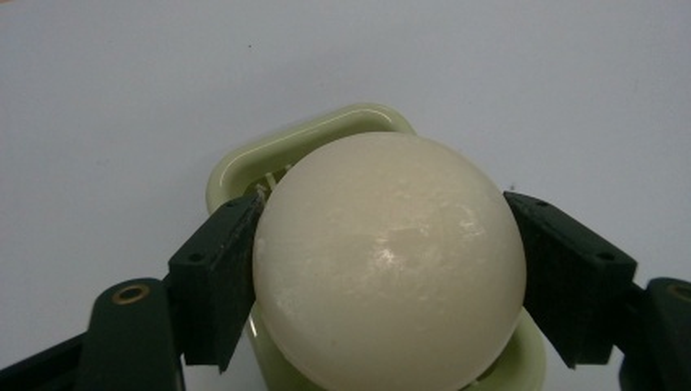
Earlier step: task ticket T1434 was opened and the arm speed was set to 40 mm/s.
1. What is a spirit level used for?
It is used to check whether a surface is perfectly horizontal or vertical.
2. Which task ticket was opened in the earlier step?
Ticket T1434
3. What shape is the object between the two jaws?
It is round, like a ball.
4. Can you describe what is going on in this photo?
Two black gripper jaws are on either side of a smooth, cream-coloured ball. Behind it is a pale green dish with rounded corners, resting on a plain light grey or white surface.
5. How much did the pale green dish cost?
I can't tell the dish's price from a photo.
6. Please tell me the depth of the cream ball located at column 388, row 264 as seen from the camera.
7.2 centimeters.
